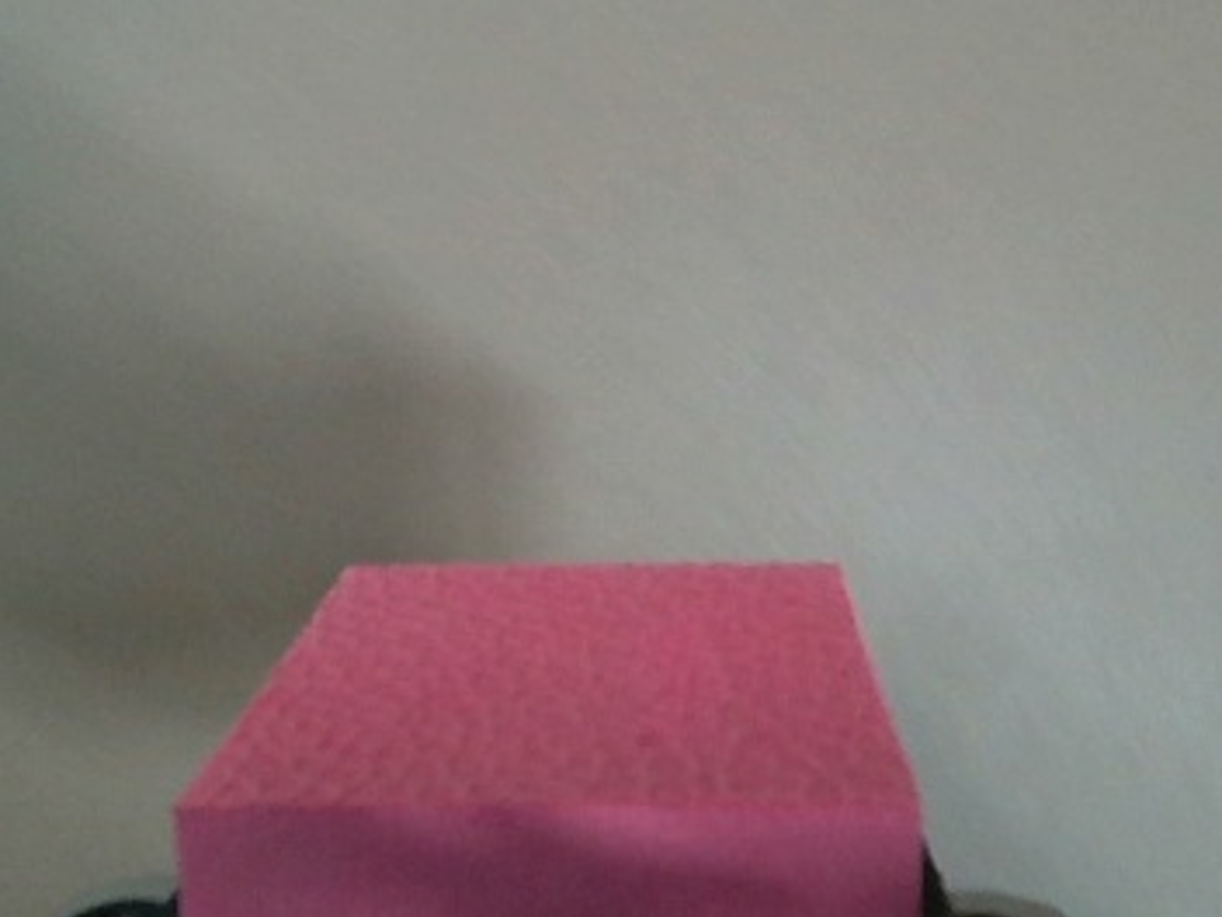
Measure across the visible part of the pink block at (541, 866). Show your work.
Real span ~ 6.1 cm
Opposite edges: (182, 866), (918, 866)
Apparent span = 918 - 182 = 736 px
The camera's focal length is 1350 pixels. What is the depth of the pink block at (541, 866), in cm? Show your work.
Distance = focal length * real span / apparent span = 1350 * 6.1 / 736 = 11.2 cm
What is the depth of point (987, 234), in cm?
24.8
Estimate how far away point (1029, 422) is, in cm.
25.4
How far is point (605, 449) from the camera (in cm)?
23.8
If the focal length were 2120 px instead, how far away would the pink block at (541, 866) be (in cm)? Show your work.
Distance = focal length * real span / apparent span = 2120 * 6.1 / 736 = 17.6 cm
